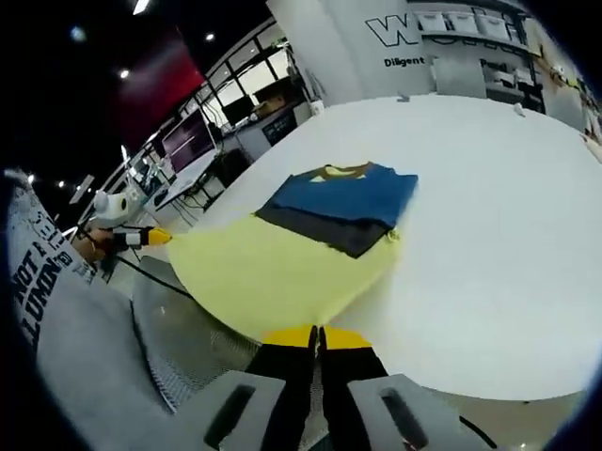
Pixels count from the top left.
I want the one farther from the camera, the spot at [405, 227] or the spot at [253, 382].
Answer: The spot at [405, 227]
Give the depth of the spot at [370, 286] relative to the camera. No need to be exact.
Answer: 15 cm
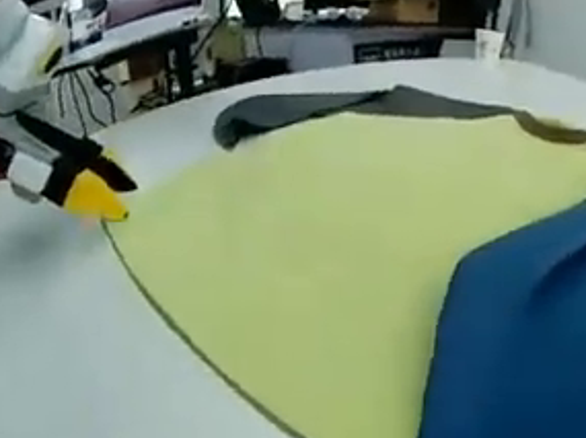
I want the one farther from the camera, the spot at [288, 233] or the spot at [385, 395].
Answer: The spot at [288, 233]
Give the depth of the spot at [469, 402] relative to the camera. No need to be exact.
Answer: 14 cm
